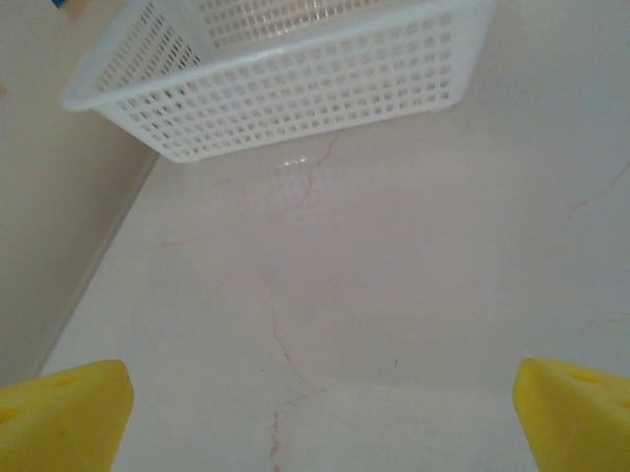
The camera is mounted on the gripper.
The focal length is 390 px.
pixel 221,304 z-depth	27.0 cm
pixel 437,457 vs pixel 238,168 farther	Pixel 238,168
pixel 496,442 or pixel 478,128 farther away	Pixel 478,128
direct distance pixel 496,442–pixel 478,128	21.8 cm
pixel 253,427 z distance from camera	21.4 cm
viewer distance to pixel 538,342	19.6 cm
